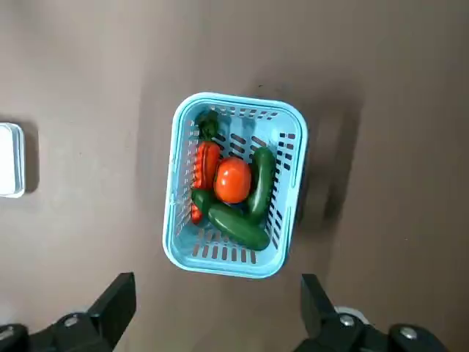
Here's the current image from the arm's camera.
Gripper needs to go left or right to reach the light-blue shopping basket located at (290, 219)?
1. left
2. right
-> 2
The gripper needs to line up with the tomato located at (232, 180); what side-to-side move does that take in centimetres?
-> Right 0.2 centimetres
If the gripper moves 60 centimetres in the direction it points, is it still short of the light-blue shopping basket located at (290, 219), or not?
1. No
2. Yes
-> 1
The tomato located at (232, 180): how far above or below the gripper axis, as the wrist camera sees it in centimetres?
-> Up 0.8 centimetres
